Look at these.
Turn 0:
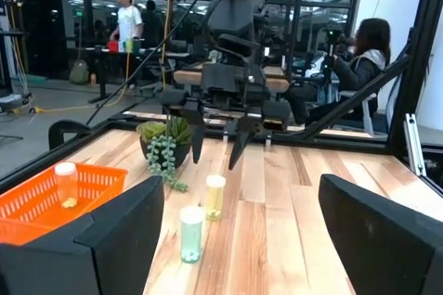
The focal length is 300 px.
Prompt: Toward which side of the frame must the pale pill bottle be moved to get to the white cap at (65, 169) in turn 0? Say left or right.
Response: left

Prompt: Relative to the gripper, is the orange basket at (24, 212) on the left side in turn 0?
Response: yes

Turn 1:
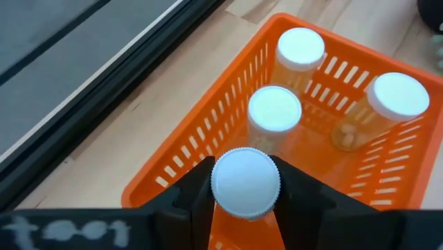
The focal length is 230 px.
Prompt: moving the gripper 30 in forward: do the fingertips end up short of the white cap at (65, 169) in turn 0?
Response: no

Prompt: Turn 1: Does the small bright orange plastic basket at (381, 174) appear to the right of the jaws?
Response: yes

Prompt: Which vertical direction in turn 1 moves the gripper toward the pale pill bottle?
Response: up

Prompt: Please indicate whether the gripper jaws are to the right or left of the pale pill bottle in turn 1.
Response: left

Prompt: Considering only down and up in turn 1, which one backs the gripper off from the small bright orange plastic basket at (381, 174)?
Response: up

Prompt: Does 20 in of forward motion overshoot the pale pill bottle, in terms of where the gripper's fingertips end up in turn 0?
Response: yes

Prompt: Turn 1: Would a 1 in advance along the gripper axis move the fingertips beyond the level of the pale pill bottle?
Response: yes

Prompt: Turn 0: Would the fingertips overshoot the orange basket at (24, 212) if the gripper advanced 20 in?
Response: yes

